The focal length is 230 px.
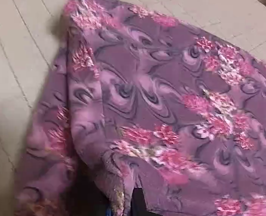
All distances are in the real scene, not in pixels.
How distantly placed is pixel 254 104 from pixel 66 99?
0.624 ft

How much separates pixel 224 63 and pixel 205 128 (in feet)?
0.320

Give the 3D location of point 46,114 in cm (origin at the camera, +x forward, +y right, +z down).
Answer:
(16.8, -6.5, 0.4)

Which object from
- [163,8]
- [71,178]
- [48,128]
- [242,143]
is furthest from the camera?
[163,8]

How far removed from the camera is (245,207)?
0.508 feet

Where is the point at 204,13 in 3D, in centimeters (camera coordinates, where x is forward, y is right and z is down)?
(36.0, 12.1, -16.0)

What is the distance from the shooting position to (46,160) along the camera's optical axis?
0.145 m

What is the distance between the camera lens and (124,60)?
0.202 m

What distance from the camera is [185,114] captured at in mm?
189

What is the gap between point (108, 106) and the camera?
6.70 inches

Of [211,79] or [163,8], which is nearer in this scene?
[211,79]

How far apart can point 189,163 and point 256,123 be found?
0.106m

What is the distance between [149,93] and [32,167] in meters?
0.106

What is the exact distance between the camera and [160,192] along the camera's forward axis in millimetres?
142

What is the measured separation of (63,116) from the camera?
0.163 meters

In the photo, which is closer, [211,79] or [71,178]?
[71,178]

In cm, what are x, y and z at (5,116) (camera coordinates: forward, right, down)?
(17.1, -10.4, 0.5)

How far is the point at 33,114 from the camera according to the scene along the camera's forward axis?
17.8cm

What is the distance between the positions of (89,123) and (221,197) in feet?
0.357

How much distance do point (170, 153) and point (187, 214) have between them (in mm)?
45

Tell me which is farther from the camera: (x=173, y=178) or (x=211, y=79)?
(x=211, y=79)

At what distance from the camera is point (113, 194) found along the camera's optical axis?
0.100 meters

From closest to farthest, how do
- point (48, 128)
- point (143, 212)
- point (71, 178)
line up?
1. point (143, 212)
2. point (71, 178)
3. point (48, 128)
